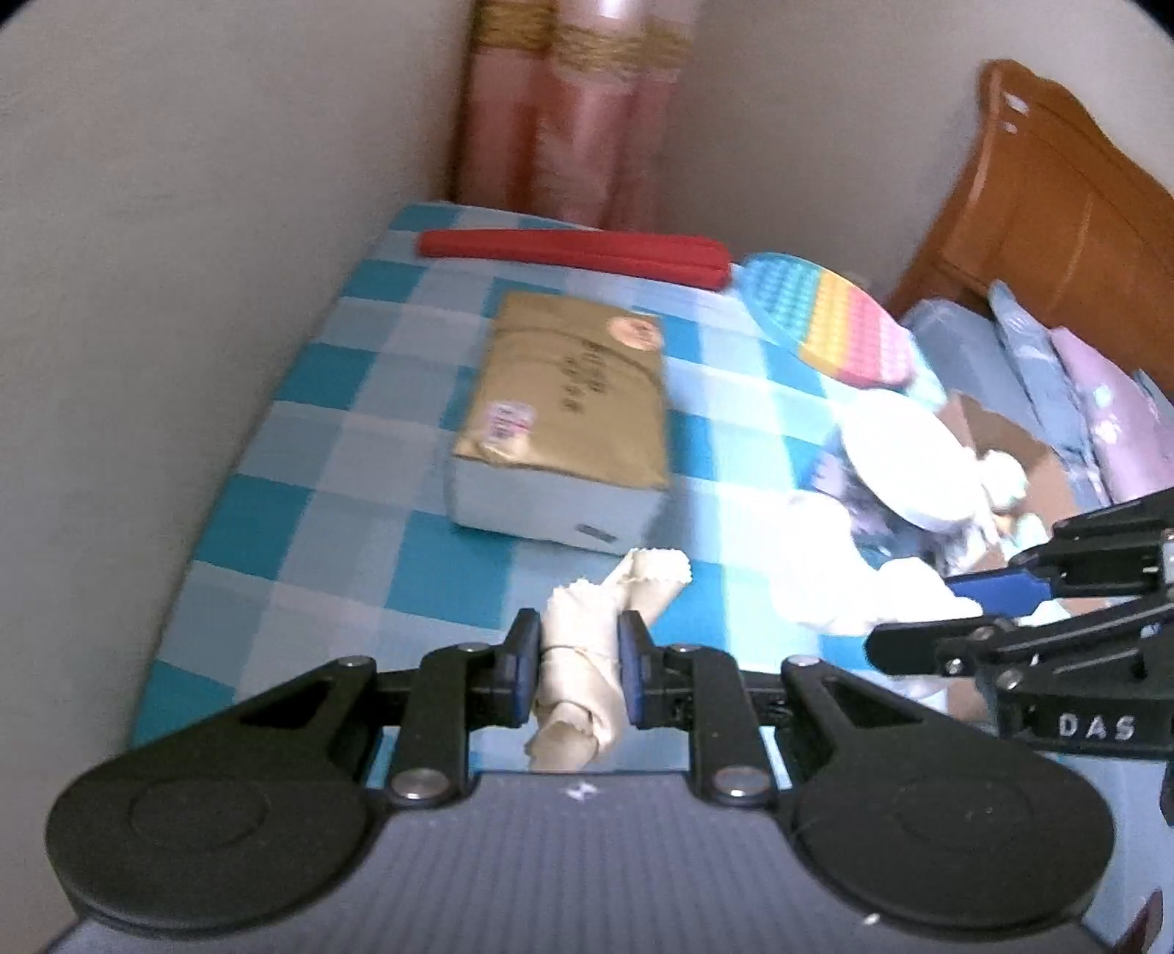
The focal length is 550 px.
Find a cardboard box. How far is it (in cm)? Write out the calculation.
Position in the image: (560, 452)
Endpoints: (470, 402), (665, 440)
Apparent span = √((665 - 470)² + (440 - 402)²) = 199 px
Physical span ≈ 9.0 cm
Distance from the camera = focal length × physical span / apparent span = 550 × 9.0 / 199 = 24.9 cm
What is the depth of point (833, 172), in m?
0.945
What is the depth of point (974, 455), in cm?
29.4
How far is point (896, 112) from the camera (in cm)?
79.7
